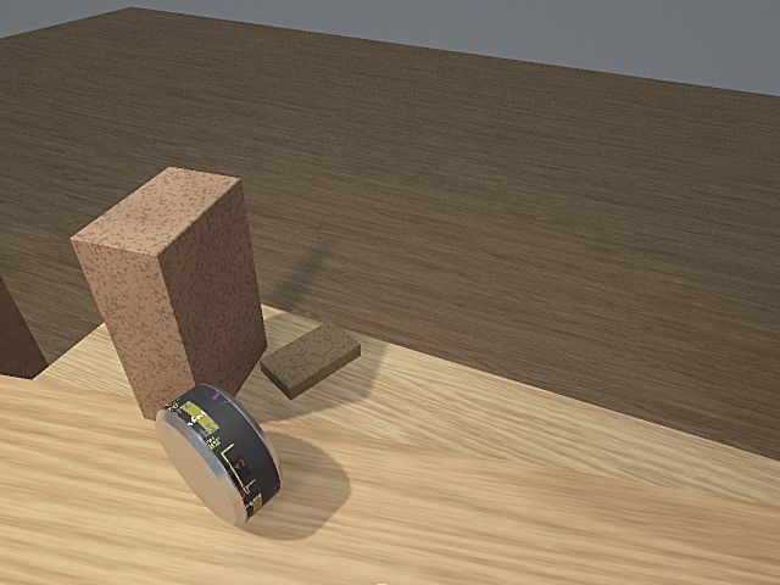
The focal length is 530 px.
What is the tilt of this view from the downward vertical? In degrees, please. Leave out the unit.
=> 51
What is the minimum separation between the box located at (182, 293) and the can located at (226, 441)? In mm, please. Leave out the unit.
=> 5
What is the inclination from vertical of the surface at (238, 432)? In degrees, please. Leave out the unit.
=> 59
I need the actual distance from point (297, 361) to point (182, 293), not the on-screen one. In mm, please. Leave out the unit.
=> 137
